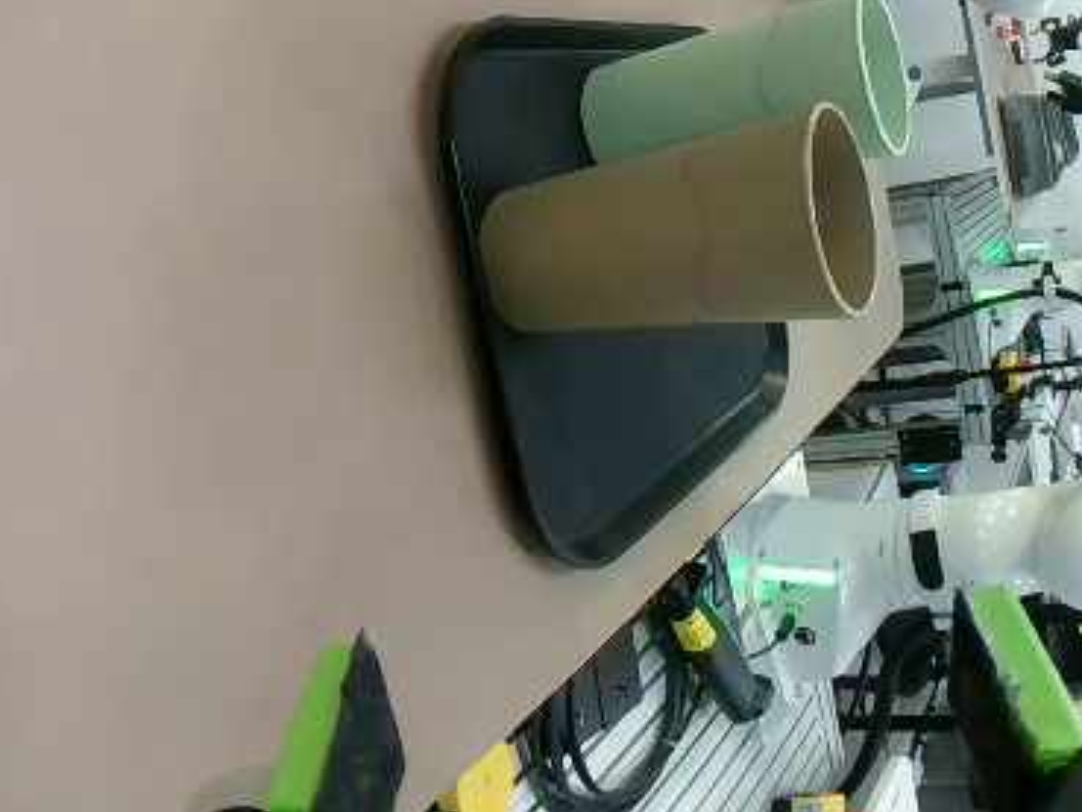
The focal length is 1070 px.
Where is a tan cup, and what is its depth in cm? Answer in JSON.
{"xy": [740, 227], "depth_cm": 39.5}
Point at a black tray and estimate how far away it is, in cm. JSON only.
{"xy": [617, 420], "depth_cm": 54.8}
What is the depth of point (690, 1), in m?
0.721
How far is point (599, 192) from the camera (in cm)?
43.3
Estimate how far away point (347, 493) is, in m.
0.368
